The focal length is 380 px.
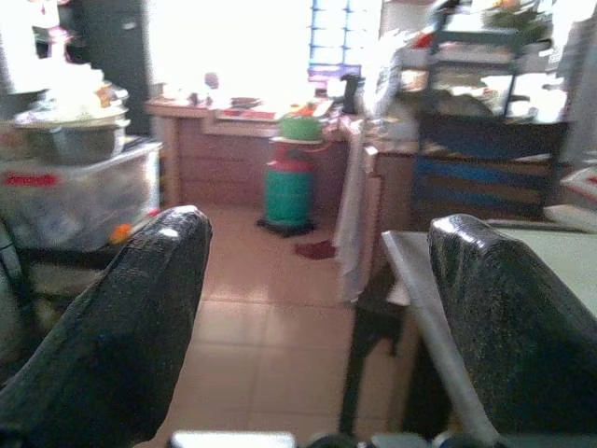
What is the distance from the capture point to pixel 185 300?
0.075 m

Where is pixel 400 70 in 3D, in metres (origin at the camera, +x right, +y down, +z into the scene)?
(0.329, -0.471, 1.194)

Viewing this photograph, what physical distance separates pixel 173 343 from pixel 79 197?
1167 millimetres

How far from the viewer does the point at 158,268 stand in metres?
0.068

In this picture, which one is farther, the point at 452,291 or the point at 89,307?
the point at 452,291

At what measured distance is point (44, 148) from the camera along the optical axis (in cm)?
104.6

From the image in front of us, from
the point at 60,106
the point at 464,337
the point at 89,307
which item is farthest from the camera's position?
the point at 60,106

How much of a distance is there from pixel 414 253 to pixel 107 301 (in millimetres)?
436

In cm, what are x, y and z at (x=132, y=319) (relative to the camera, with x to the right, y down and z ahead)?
(-2.6, 1.6, 5.9)

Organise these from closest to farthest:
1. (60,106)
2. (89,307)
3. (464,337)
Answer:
(89,307), (464,337), (60,106)

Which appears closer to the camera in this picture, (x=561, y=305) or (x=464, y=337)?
(x=561, y=305)

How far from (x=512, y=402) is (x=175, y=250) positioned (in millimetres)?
68

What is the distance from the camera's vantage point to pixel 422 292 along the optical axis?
379 mm

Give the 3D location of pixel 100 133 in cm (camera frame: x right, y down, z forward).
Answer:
(-55.0, -23.9, 105.8)

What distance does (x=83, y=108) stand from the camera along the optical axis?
44.03 inches

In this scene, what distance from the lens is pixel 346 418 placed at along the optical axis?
37.78 inches

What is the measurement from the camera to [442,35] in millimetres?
1131

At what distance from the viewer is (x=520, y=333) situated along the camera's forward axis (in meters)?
0.062

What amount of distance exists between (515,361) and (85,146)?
3.914ft

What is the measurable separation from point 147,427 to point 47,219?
1.227m

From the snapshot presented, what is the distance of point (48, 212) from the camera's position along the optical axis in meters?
1.073

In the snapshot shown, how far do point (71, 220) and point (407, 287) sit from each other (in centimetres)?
104.1

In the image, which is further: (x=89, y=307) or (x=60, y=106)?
(x=60, y=106)
